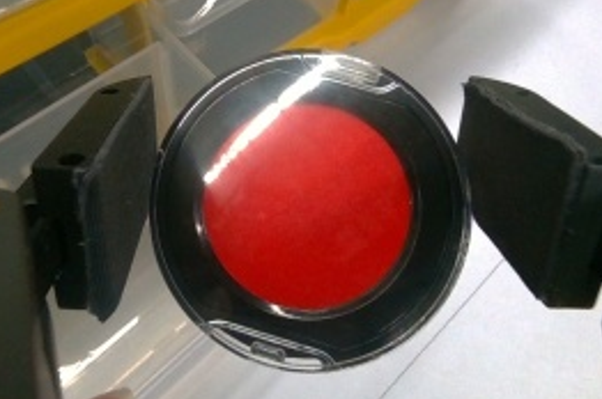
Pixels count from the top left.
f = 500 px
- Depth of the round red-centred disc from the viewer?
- 8.5 cm.
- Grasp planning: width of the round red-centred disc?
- 3.5 cm.
